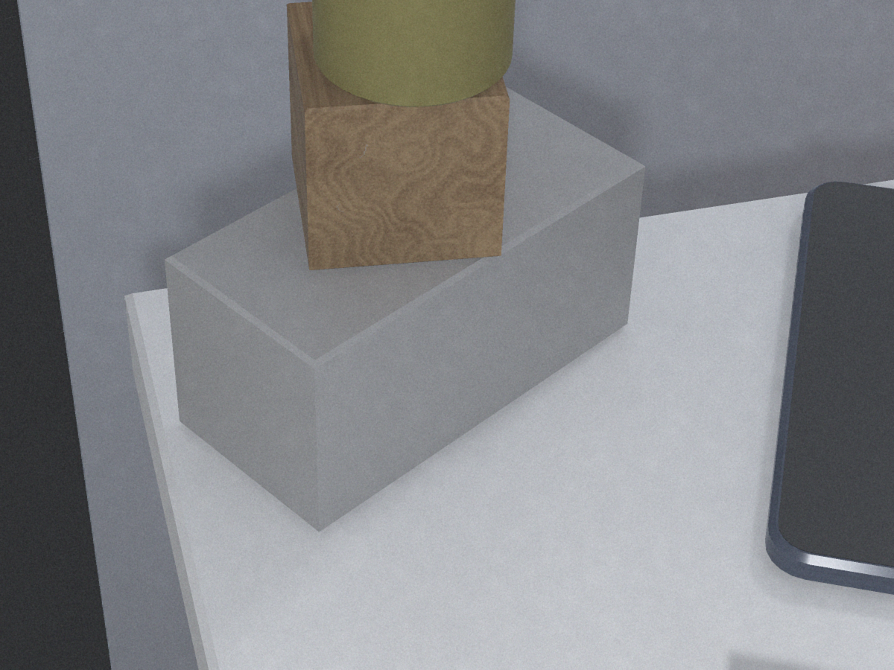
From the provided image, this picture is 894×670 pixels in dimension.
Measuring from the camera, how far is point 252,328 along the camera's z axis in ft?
1.33

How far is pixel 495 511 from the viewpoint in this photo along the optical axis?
1.423 ft

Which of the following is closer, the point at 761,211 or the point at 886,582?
the point at 886,582

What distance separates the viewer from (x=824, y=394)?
1.488 feet

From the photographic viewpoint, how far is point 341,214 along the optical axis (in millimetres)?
407

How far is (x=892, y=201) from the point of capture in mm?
512

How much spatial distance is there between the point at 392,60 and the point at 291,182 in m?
0.37

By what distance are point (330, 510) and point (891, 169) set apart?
477 mm

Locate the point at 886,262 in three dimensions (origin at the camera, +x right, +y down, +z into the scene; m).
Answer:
(0.113, -0.019, 0.492)

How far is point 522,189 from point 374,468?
0.07 meters

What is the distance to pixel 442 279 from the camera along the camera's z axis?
1.363 ft

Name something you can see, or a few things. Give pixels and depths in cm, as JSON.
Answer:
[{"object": "block", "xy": [398, 335], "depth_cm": 41.0}]

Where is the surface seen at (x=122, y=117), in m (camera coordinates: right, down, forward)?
(-0.121, -0.081, 0.713)

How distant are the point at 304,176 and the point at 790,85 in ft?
1.39

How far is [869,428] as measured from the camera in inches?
17.53

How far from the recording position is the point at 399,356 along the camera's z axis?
1.360 ft

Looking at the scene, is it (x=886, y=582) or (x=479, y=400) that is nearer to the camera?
(x=886, y=582)

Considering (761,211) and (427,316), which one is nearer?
(427,316)
